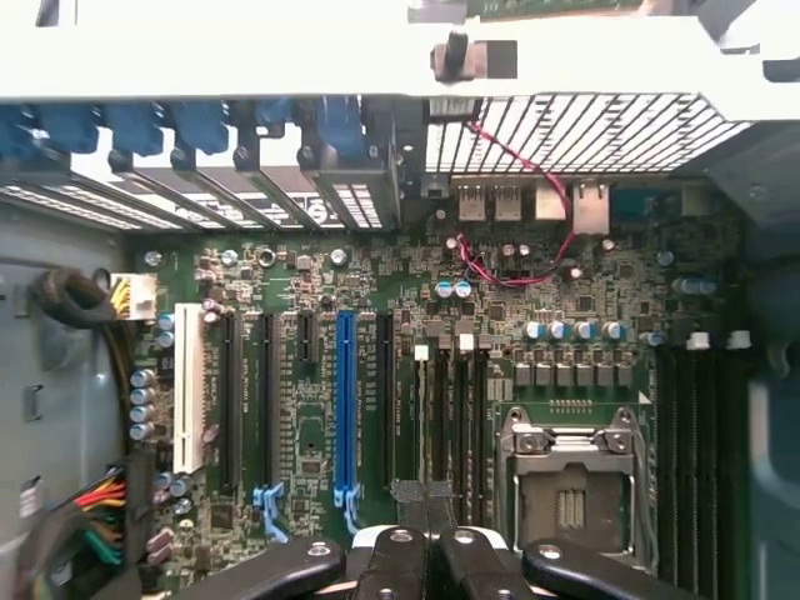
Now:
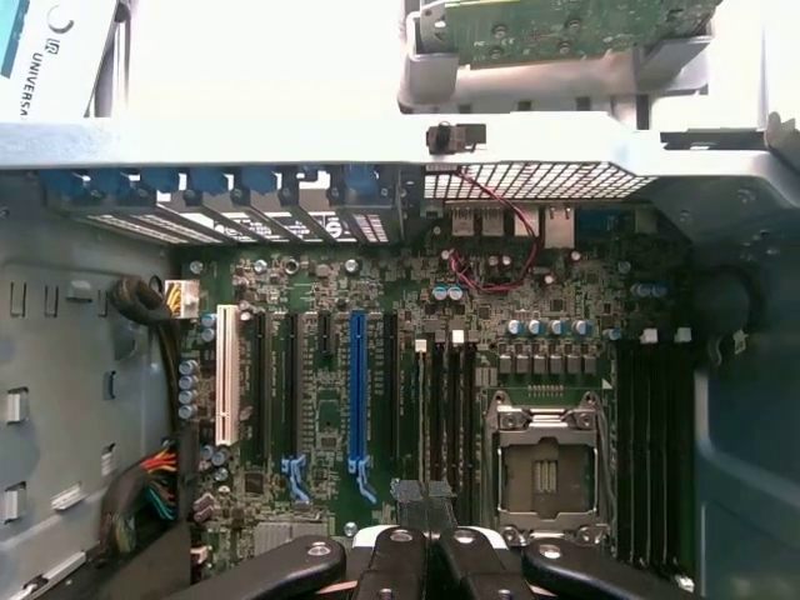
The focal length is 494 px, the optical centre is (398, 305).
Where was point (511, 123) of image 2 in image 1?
[555, 35]
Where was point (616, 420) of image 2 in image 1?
[656, 442]
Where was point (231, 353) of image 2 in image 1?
[193, 361]
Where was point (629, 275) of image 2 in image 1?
[671, 268]
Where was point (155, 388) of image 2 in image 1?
[102, 404]
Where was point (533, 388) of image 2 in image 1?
[555, 403]
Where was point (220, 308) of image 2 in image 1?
[179, 307]
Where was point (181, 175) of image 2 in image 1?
[103, 129]
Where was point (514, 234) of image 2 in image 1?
[535, 217]
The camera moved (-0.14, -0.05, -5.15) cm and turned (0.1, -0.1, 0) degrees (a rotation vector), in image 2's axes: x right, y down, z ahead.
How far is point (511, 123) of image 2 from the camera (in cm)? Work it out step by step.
Same point in image 1: (555, 35)
Lens distortion: small
With the camera's turn undone = (555, 35) rotated by (-0.1, 0.1, 0) degrees = (556, 36)
Parallax in y = 36 - 123 = -87 px
Pixels from centre = 36 - 305 = -269 px
Depth = (focal length * move down - pixels from centre * move ahead) / parallax = (494 * (-0.05) - (-269) * (-5.15)) / (-87) = (-24.7 - 1385.35) / (-87) = -1410.05 / (-87) = 16.2 cm
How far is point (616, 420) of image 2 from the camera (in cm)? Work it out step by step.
Same point in image 1: (656, 442)
Lens distortion: small
With the camera's turn undone = (656, 442) rotated by (-0.1, 0.1, 0) degrees = (657, 443)
Parallax in x = 657 - 616 = 41 px
Pixels from centre = 657 - 398 = 259 px
Depth = (focal length * move right - pixels from centre * move ahead) / parallax = (494 * (-0.14) - 259 * (-5.15)) / 41 = (-69.16 - (-1333.85)) / 41 = 1264.69 / 41 = 30.8 cm
